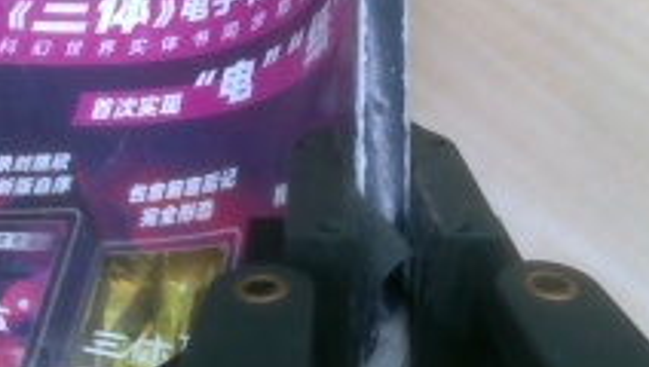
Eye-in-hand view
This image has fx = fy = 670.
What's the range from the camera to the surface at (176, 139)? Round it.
17cm
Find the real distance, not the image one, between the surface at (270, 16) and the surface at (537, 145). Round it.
8cm
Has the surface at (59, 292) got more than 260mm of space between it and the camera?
No
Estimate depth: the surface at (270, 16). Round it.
18cm
